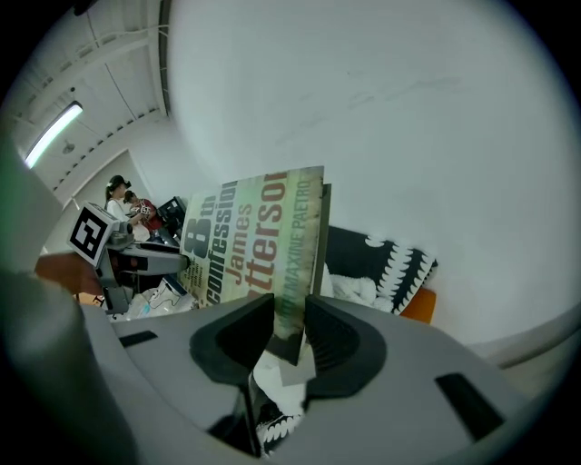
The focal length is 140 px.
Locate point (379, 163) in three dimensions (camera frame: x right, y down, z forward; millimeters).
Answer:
(198, -149, 259)

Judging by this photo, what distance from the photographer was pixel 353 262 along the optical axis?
35.1cm

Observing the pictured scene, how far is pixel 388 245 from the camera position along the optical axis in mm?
284

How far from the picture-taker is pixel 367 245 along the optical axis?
318 millimetres

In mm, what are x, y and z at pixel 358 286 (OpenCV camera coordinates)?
(173, 145, 316)

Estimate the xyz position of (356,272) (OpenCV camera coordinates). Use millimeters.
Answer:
(178, 117, 343)

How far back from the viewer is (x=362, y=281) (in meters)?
0.31

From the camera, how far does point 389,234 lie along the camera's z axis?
11.61 inches

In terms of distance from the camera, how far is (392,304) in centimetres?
26.2

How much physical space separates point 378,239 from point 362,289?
13.2cm

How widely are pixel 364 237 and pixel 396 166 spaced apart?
0.611 feet

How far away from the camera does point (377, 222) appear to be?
31.0 cm

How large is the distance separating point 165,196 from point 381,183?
3.35m

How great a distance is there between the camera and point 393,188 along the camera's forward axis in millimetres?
255

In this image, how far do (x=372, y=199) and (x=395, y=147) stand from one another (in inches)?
5.11

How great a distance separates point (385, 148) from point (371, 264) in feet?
0.90

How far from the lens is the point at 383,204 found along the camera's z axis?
285mm

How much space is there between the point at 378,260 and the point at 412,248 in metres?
0.09
